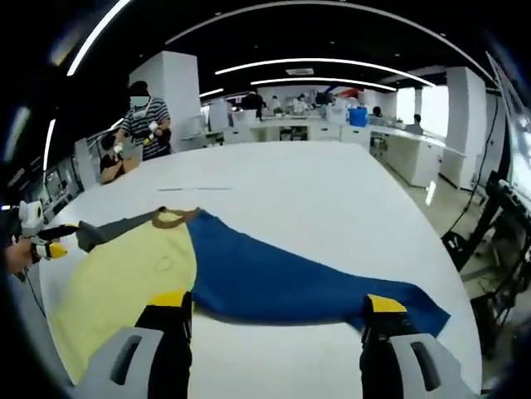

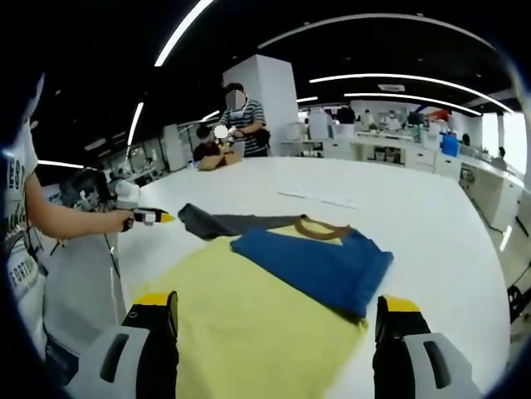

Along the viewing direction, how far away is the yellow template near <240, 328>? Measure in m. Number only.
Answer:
0.19
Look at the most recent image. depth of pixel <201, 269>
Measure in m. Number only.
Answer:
0.30
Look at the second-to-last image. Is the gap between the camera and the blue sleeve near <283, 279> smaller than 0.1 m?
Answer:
No
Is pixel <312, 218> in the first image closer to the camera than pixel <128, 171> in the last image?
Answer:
Yes
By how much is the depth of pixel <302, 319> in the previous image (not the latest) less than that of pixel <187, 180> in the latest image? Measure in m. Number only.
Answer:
0.96
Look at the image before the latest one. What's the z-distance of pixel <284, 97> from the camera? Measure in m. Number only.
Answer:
5.33
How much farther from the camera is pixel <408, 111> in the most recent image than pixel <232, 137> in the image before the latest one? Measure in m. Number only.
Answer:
1.39
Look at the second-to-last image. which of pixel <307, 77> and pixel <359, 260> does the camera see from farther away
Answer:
pixel <307, 77>
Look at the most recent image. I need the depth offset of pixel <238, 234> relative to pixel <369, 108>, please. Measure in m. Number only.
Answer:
-4.07
